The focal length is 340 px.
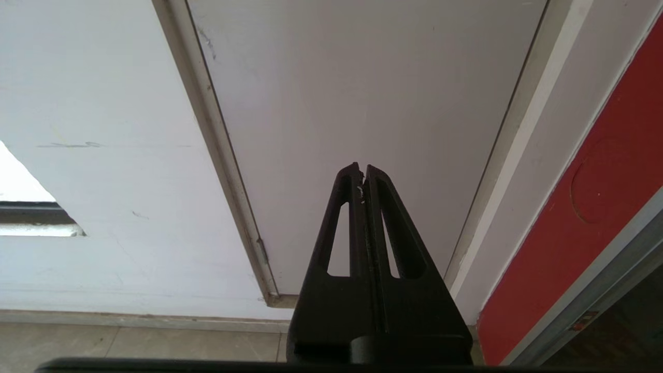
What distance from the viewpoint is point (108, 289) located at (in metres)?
1.061

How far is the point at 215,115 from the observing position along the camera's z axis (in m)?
0.613

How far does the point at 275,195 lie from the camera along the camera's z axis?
2.467ft

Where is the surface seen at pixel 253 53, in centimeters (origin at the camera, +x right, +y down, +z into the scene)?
(-12.5, -20.9, 52.5)

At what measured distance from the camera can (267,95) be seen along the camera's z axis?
577 millimetres

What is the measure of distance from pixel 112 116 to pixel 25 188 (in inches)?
19.21

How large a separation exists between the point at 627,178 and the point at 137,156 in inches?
31.98

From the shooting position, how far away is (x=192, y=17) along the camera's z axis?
49.2 cm

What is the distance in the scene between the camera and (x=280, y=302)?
1.078m

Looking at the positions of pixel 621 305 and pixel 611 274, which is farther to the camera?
pixel 621 305

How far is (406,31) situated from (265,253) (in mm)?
655

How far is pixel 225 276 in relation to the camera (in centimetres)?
96.1

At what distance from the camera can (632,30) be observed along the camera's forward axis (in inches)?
17.65

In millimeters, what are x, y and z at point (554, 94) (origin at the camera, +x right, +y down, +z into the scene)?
(337, -142, 516)

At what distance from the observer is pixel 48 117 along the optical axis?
0.600m

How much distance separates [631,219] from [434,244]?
0.432 meters

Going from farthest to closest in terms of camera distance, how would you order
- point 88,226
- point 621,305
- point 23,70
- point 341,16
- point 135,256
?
point 135,256, point 88,226, point 621,305, point 23,70, point 341,16

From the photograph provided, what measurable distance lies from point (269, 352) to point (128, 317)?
20.39 inches

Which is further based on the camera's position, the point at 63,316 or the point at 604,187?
the point at 63,316

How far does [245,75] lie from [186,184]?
28.1cm

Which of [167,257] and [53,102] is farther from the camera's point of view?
[167,257]

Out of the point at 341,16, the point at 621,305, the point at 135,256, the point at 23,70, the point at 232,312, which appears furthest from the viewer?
the point at 232,312

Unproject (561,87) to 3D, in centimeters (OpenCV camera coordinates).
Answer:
(34.1, -15.0, 50.7)
